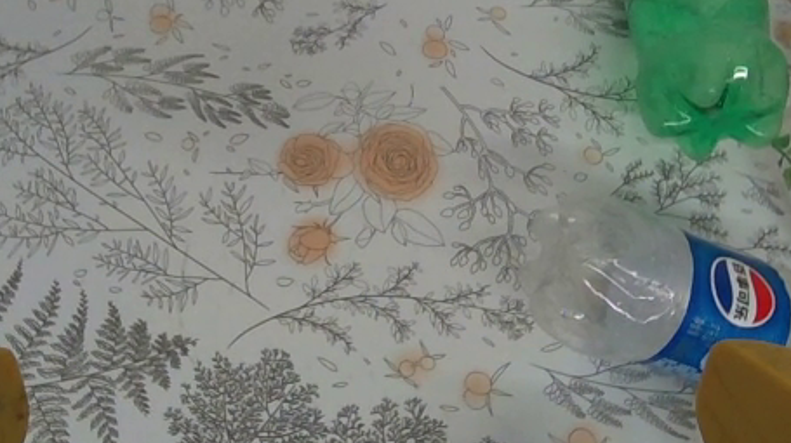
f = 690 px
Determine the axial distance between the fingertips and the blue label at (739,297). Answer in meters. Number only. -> 0.130
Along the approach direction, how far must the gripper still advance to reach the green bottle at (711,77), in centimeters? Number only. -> 19.9
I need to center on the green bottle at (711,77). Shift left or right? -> right
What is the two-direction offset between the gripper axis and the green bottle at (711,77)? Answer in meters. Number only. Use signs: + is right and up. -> (+0.149, -0.032)
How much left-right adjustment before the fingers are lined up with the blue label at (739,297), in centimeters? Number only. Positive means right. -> +14.1
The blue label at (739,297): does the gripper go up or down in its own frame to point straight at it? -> down
